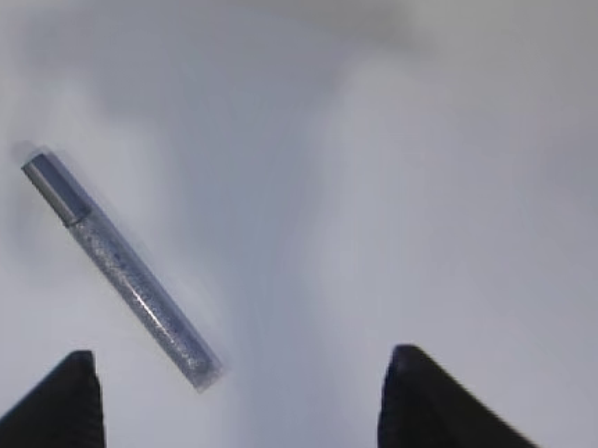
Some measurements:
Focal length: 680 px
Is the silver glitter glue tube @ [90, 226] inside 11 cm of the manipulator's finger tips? No.
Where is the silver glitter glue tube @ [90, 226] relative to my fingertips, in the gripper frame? 6.2 cm to the left, 5.1 cm down, 17.3 cm forward.
